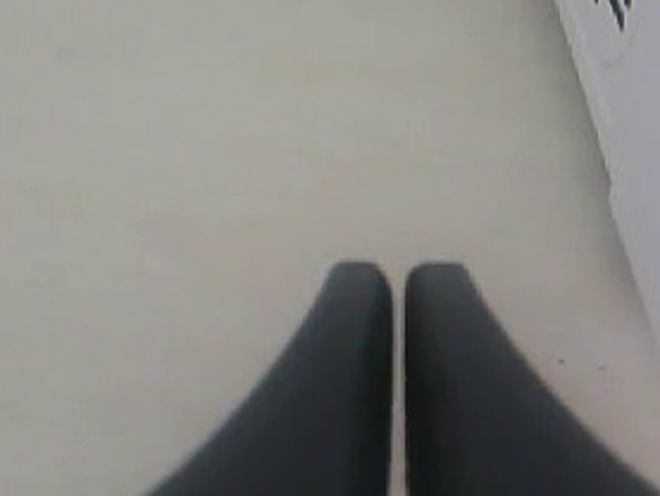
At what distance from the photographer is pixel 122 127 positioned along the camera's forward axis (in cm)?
45.7

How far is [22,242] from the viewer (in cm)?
40.4

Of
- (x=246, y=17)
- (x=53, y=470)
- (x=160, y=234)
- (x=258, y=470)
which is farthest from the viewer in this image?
(x=246, y=17)

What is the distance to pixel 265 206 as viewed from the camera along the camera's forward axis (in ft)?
1.41

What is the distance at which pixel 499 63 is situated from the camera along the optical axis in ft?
1.72

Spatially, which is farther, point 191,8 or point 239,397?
point 191,8

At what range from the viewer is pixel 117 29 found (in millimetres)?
510

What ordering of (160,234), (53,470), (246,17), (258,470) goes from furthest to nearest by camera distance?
(246,17) > (160,234) > (53,470) > (258,470)

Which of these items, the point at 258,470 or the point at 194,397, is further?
the point at 194,397

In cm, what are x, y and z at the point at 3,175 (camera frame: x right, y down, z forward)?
(-11.6, -2.7, 42.8)

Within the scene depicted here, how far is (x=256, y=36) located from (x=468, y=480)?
455mm

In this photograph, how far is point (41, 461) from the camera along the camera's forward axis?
13.31 inches

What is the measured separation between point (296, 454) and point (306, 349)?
17 millimetres

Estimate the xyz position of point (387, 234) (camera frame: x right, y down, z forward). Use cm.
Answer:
(2.1, -0.5, 42.4)

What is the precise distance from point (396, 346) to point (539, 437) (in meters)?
0.02

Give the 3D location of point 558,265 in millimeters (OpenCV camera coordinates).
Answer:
(82, 7, 421)

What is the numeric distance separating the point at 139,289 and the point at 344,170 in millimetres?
99

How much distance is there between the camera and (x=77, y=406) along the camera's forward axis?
353 mm

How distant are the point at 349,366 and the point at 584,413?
0.950 ft

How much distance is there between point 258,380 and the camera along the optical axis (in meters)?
0.37

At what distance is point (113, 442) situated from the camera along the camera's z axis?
345 mm

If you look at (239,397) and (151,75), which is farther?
(151,75)

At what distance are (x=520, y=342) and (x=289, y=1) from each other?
0.23 metres
